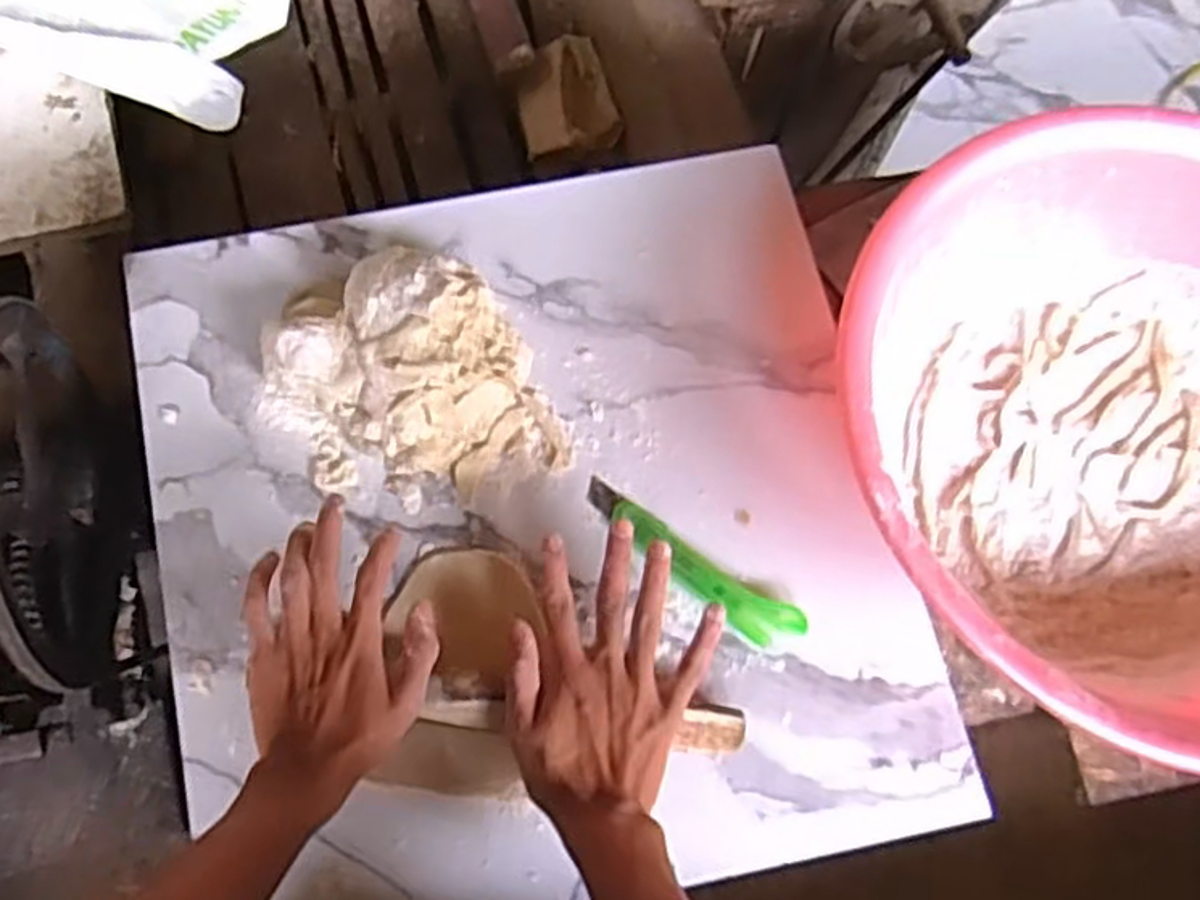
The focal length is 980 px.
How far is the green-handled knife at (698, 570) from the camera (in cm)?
65.1
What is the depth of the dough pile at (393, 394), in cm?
65.4
